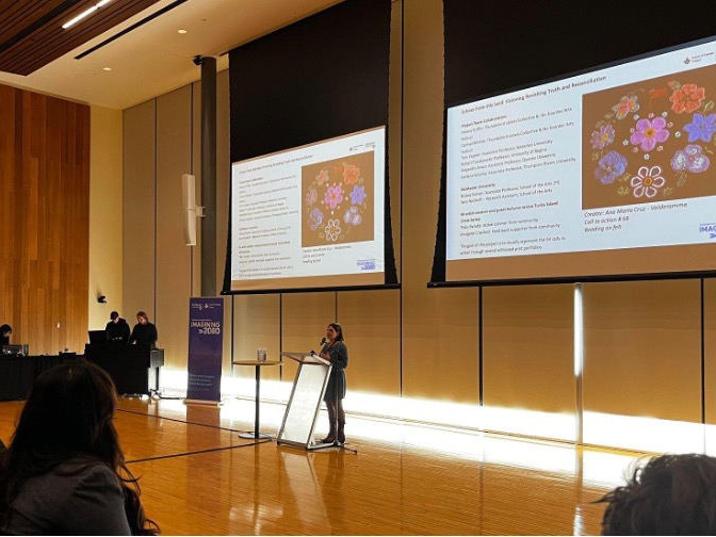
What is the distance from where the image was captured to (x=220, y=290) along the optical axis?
38.1 feet

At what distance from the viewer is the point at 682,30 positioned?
6.25m

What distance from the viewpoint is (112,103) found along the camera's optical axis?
13.4 m

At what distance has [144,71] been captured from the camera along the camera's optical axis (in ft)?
37.9

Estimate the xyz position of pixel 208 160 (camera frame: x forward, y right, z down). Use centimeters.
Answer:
(1111, -228, -165)

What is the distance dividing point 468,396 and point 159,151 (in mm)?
7472

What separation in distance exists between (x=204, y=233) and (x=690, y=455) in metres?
10.6

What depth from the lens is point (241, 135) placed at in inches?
405

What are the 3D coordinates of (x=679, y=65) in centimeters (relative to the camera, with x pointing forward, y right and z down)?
(623, 263, -167)

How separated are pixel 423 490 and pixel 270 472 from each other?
129 cm

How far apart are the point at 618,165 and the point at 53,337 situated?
9801 millimetres

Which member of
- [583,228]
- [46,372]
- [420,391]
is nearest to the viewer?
[46,372]

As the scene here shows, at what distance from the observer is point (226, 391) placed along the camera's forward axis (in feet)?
37.1

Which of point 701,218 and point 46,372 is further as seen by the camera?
point 701,218

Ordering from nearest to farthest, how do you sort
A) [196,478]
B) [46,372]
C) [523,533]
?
[46,372] → [523,533] → [196,478]

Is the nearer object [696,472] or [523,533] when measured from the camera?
[696,472]

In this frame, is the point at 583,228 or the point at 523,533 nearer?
the point at 523,533

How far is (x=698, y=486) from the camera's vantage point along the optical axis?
0.93 m

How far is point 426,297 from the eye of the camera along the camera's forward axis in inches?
341

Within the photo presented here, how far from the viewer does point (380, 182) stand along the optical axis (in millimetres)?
8441

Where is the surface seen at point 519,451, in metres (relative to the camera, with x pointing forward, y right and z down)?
(6.96, 1.49, 1.70)

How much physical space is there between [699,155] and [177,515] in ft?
15.8

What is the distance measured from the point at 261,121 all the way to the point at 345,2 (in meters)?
1.98
